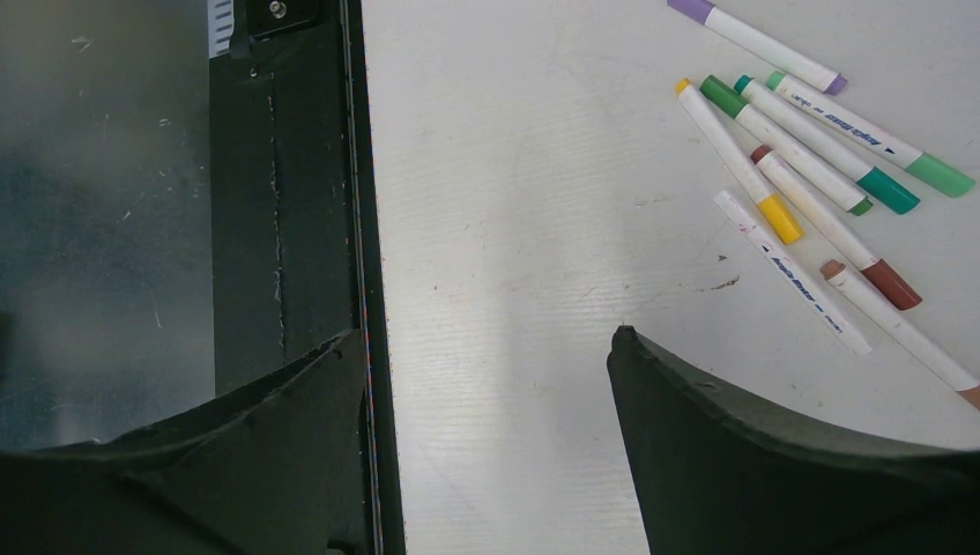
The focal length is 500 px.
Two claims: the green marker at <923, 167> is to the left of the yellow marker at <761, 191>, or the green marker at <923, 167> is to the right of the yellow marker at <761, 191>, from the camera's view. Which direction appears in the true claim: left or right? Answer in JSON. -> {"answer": "right"}
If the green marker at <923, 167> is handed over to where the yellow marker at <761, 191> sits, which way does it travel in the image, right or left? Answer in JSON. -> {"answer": "left"}
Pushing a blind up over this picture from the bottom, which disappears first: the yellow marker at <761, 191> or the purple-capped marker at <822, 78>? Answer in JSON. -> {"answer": "the yellow marker"}
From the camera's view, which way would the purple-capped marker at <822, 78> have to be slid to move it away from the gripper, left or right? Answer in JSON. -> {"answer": "right"}
